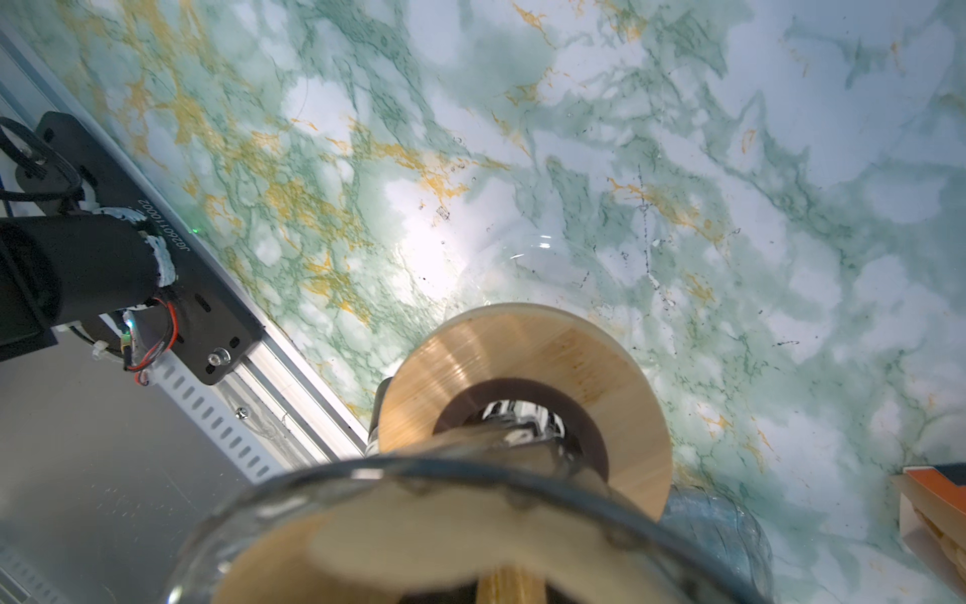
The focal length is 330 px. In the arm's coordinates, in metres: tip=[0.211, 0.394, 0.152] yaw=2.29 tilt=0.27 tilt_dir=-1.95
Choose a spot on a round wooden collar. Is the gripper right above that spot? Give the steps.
Round wooden collar: pixel (527, 345)
Spot straight below the gripper: (533, 324)
Offset right in the image ≈ 0.004 m
Offset up in the image ≈ 0.032 m, after correcting for the viewing angle (in raw pixels, the point is below the landing spot)
Image right, in the arm's axes = (cos(yaw), sin(yaw)) = (cos(2.29), sin(2.29)) = (-0.659, 0.752)
Image up, in the arm's axes = (-sin(yaw), cos(yaw)) = (-0.752, -0.659)
Move = offset right * image right + offset up * image up = 0.004 * (-0.659, 0.752) + 0.032 * (-0.752, -0.659) = (-0.027, -0.018) m
Goal = tip + move = (0.211, 0.394) + (-0.027, -0.018) = (0.184, 0.376) m
Distance to move = sqrt((-0.027)^2 + (-0.018)^2) = 0.032 m
Lined up (within 0.02 m)? 0.032 >= 0.02, so no
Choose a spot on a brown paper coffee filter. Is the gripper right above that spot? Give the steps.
Brown paper coffee filter: pixel (418, 539)
Spot straight below the gripper: (533, 324)
Offset right in the image ≈ -0.011 m
Offset up in the image ≈ 0.018 m, after correcting for the viewing angle (in raw pixels, the point is below the landing spot)
Image right, in the arm's axes = (cos(yaw), sin(yaw)) = (cos(2.29), sin(2.29)) = (-0.659, 0.752)
Image up, in the arm's axes = (-sin(yaw), cos(yaw)) = (-0.752, -0.659)
Move = offset right * image right + offset up * image up = -0.011 * (-0.659, 0.752) + 0.018 * (-0.752, -0.659) = (-0.006, -0.020) m
Goal = tip + move = (0.211, 0.394) + (-0.006, -0.020) = (0.205, 0.374) m
Distance to move = sqrt((-0.006)^2 + (-0.020)^2) = 0.021 m
Lined up (within 0.02 m)? 0.021 >= 0.02, so no
